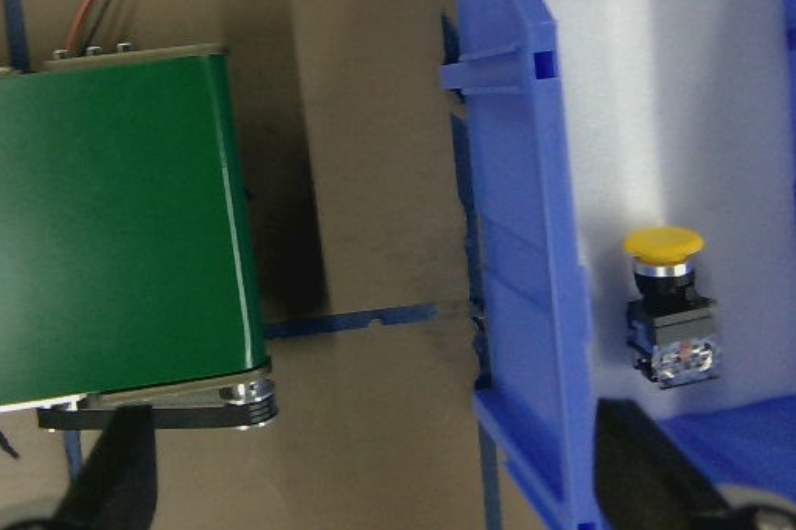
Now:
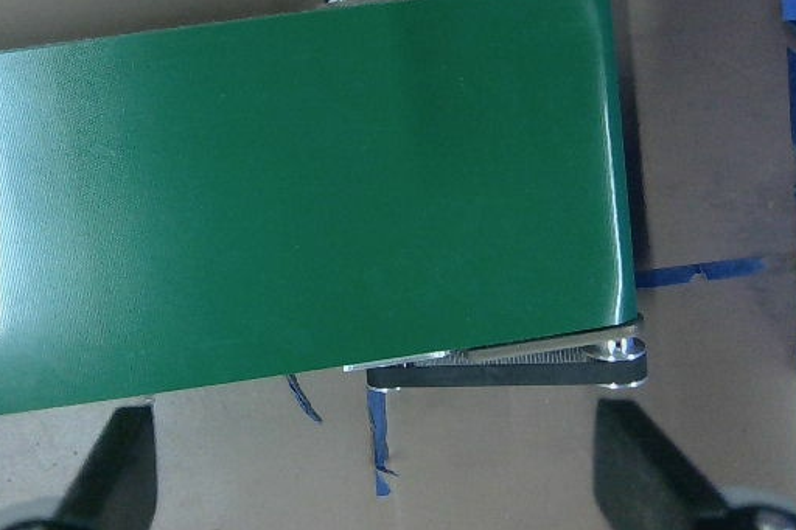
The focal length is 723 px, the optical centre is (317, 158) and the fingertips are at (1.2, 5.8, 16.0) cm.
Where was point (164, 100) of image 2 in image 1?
out of view
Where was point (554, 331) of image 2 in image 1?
[182, 377]
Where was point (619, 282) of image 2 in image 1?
[246, 329]
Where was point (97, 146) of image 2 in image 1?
out of view
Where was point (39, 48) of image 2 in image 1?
out of view
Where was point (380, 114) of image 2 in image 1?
[2, 178]
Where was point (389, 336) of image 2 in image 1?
[20, 382]
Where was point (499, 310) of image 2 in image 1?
[129, 357]
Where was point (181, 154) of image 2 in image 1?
out of view
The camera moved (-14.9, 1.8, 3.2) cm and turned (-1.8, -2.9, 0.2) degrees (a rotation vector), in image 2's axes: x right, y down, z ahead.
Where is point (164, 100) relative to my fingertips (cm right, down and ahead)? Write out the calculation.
Match in image 1: out of view, so can't triangulate
Depth by eye: about 29.4 cm
Right of the camera = (x - centre x) * depth / focal length = (164 - 317) * 29.4 / 723 = -6.2 cm
Down from the camera = (y - centre y) * depth / focal length = (100 - 158) * 29.4 / 723 = -2.4 cm
Offset = (right, down, depth) - fingertips = (-6.2, -2.4, 29.4) - (1.2, 5.8, 16.0) = (-7.4, -8.2, 13.4) cm
Between the fingers? no
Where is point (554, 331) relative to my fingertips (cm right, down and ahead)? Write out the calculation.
Match in image 1: (182, 377)
Lens distortion: small
With the camera's turn undone = (182, 377) rotated by (1.8, 2.9, -0.2) degrees = (221, 351)
Parallax in x = 221 - 554 = -333 px
Pixels from centre = 221 - 317 = -96 px
Depth = (focal length * move right - pixels from centre * move ahead) / parallax = (723 * (-14.9) - (-96) * 3.2) / (-333) = (-10772.7 - (-307.2)) / (-333) = -10465.5 / (-333) = 31.4 cm
Right of the camera = (x - centre x) * depth / focal length = (554 - 317) * 31.4 / 723 = 10.3 cm
Down from the camera = (y - centre y) * depth / focal length = (331 - 158) * 31.4 / 723 = 7.5 cm
Offset = (right, down, depth) - fingertips = (10.3, 7.5, 31.4) - (1.2, 5.8, 16.0) = (9.1, 1.7, 15.4) cm
Between the fingers? no
